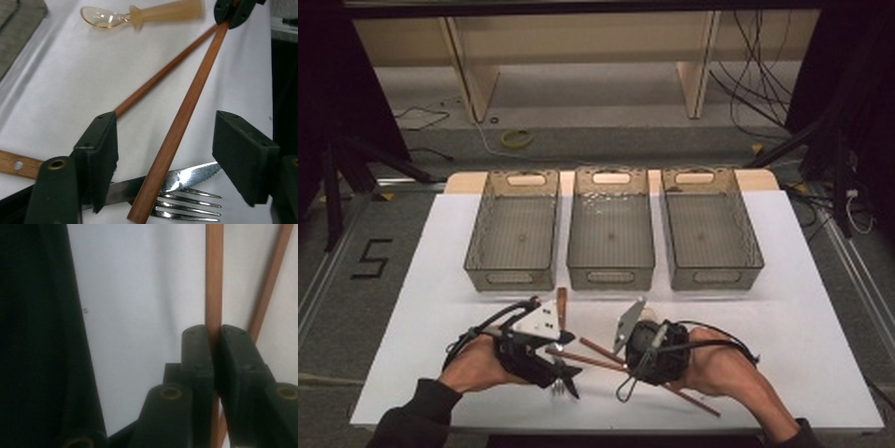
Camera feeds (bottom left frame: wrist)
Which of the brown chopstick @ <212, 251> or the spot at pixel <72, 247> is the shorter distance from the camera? The brown chopstick @ <212, 251> is nearer the lens.
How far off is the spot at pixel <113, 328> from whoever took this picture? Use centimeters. Somewhere near 16.8 cm.
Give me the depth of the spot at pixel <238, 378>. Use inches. About 2.8 in.
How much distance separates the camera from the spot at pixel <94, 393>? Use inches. Looks like 7.1 in.
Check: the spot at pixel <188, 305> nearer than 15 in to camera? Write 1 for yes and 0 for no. 1
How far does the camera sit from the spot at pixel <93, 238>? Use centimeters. About 17.0 cm.
